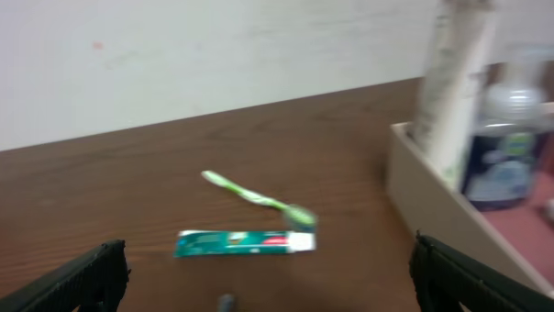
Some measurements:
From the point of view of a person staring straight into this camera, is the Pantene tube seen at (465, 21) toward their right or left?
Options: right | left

left

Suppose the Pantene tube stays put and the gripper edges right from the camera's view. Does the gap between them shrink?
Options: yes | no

yes

